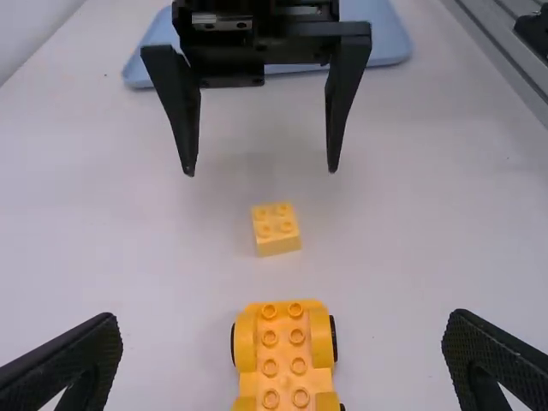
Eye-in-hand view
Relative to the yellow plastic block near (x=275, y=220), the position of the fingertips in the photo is lower.
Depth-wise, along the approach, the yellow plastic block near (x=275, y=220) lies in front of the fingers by 6.1 inches.
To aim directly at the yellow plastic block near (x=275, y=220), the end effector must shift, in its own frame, down.
